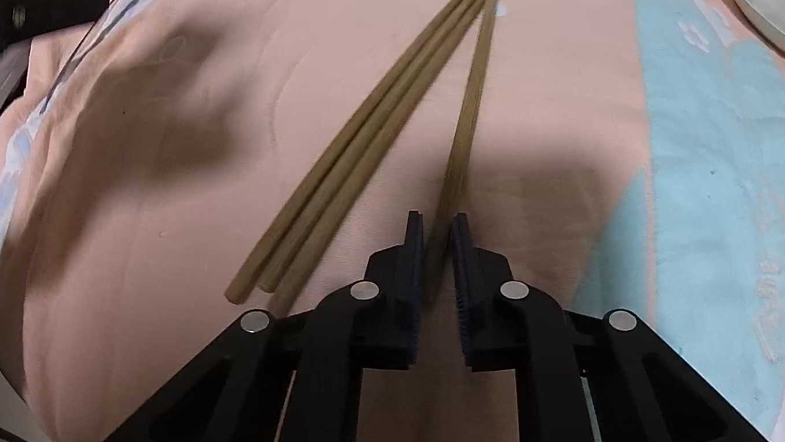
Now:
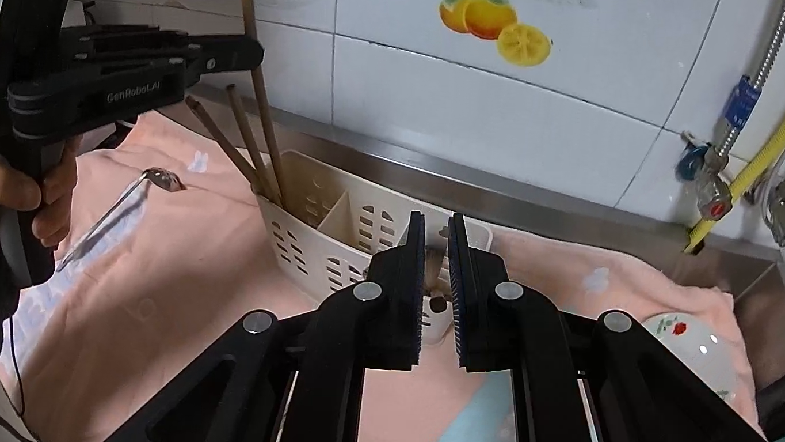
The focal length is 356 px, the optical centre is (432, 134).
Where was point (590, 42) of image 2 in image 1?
out of view
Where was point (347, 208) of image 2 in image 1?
out of view
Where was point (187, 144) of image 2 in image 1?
out of view
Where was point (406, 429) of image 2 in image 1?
[598, 37]
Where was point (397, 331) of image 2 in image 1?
on the gripper
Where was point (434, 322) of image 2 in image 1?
out of view
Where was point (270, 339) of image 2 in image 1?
on the gripper
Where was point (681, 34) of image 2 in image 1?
out of view
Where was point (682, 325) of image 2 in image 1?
out of view
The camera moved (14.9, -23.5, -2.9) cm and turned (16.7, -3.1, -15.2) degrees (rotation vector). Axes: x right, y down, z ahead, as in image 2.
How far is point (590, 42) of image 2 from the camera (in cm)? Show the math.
Same point in image 1: out of view, so can't triangulate
Depth ≈ 26.8 cm
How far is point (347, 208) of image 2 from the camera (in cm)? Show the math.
Same point in image 1: out of view, so can't triangulate
Depth ≈ 31.0 cm
